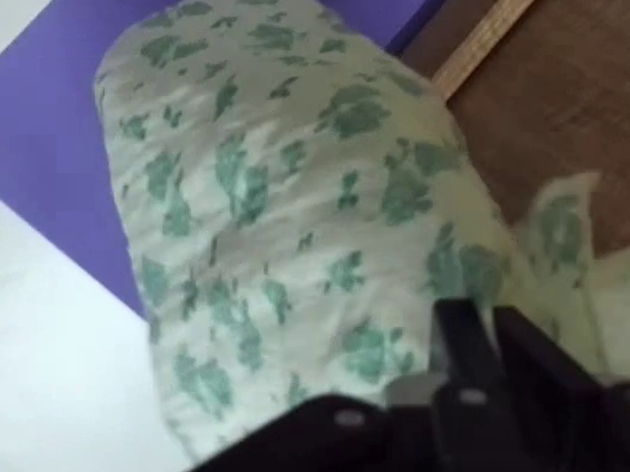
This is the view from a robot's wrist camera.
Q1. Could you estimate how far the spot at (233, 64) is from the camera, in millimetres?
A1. 234 millimetres from the camera.

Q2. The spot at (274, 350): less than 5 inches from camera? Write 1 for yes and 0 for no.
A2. 0

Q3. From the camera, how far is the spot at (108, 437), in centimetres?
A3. Approximately 50.8 centimetres.

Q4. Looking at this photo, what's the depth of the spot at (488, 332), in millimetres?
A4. Maybe 156 millimetres.

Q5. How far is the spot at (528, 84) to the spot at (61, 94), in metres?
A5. It's about 0.222 metres.

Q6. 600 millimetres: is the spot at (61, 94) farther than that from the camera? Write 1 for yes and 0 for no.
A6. 0

